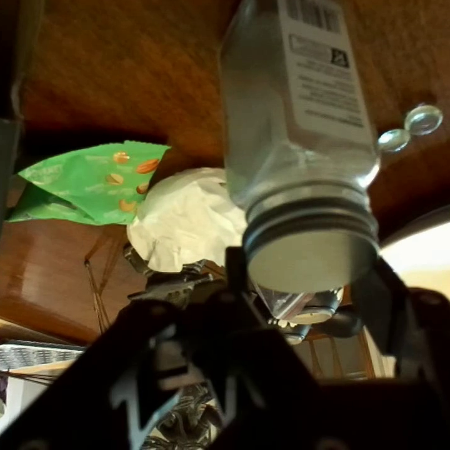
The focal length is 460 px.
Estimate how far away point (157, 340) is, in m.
0.106
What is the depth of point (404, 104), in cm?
24.8
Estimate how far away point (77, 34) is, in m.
0.197
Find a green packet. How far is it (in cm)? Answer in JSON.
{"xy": [88, 183], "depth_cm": 26.2}
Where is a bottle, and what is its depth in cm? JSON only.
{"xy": [302, 155], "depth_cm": 13.9}
